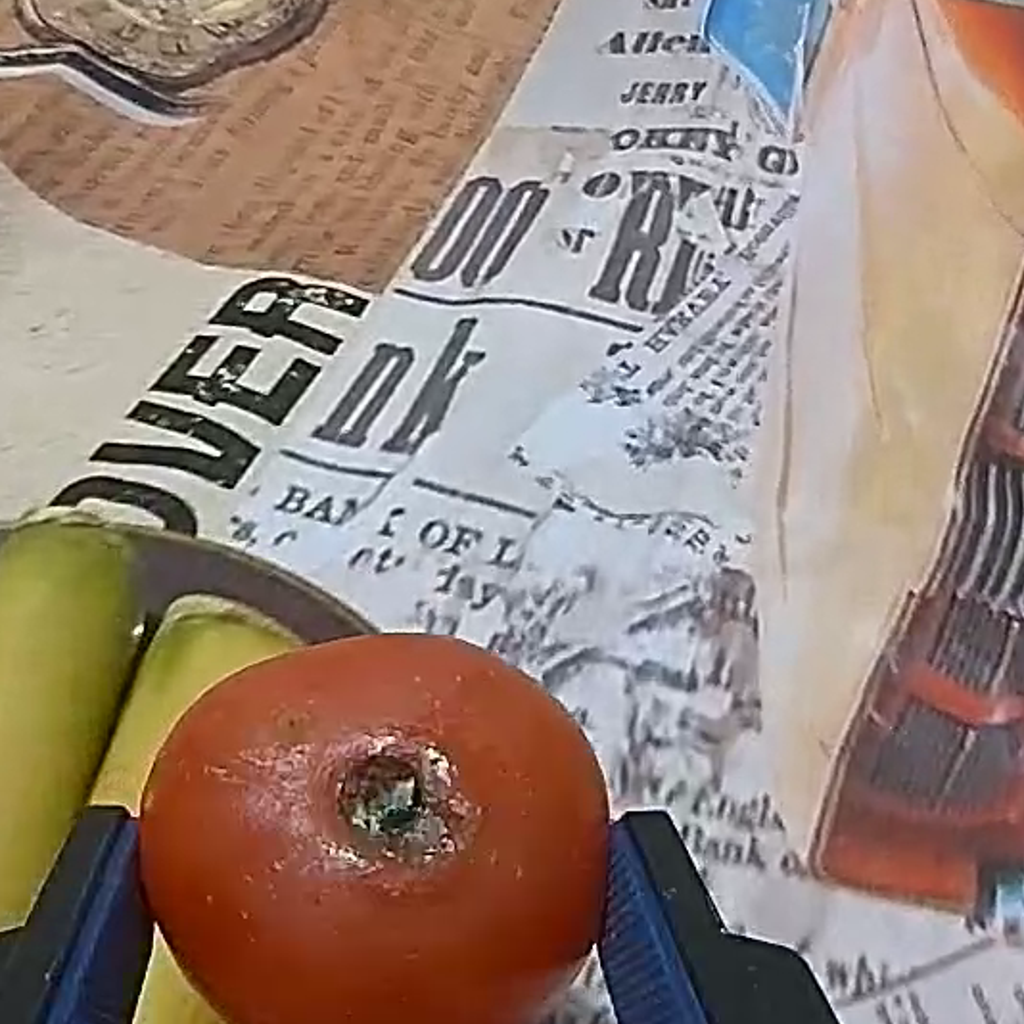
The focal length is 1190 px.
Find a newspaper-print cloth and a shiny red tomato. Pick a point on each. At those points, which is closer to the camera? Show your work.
Newspaper-print cloth: at (798, 361), depth: about 30.2 cm
Shiny red tomato: at (372, 821), depth: about 10.5 cm
Depths: 10.5 < 30.2
Closer: shiny red tomato
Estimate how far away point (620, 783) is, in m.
0.222
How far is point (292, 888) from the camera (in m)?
0.104
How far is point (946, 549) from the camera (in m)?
0.253
